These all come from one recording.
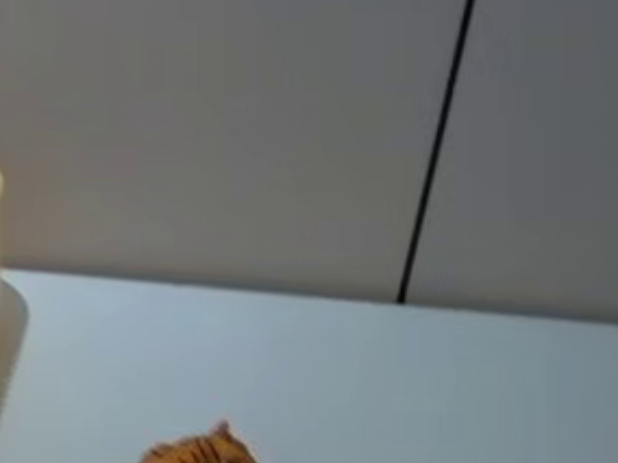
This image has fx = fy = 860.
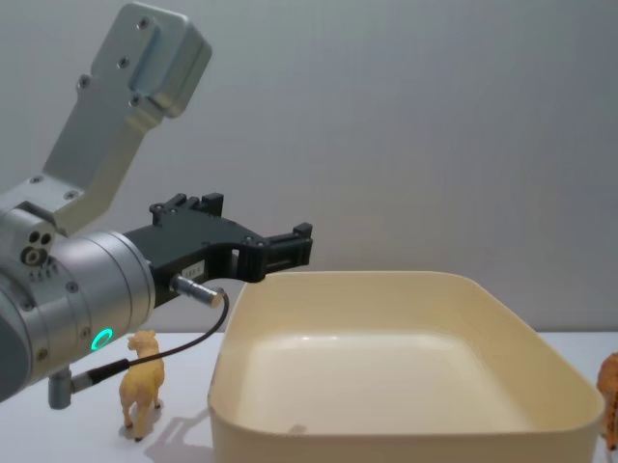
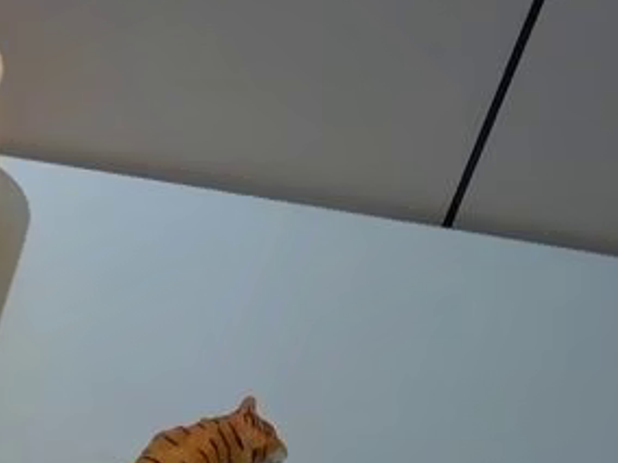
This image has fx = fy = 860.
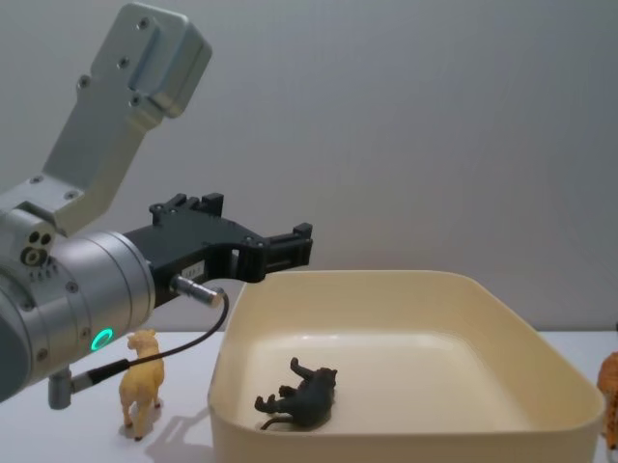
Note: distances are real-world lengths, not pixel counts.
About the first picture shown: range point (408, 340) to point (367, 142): 0.107 m.
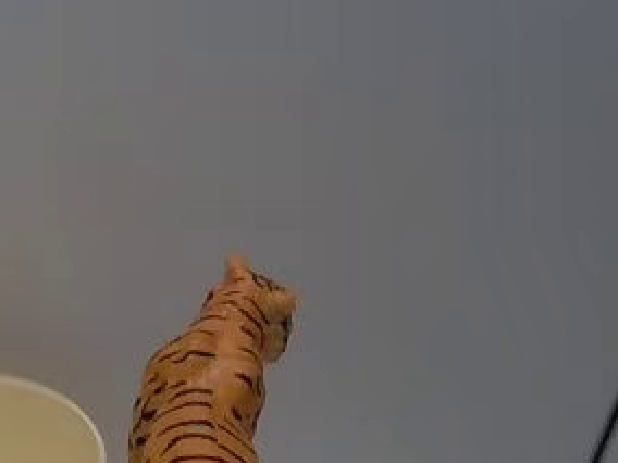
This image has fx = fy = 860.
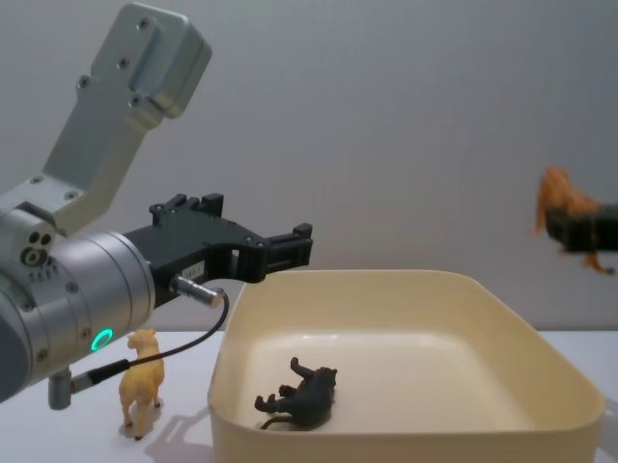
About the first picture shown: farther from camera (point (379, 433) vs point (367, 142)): Point (367, 142).
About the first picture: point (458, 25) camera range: 0.447 m.
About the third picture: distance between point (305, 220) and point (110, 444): 0.167 m.
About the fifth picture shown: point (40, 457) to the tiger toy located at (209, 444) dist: 0.217 m.
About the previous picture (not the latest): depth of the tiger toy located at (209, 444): 0.160 m.
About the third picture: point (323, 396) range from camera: 0.344 m.
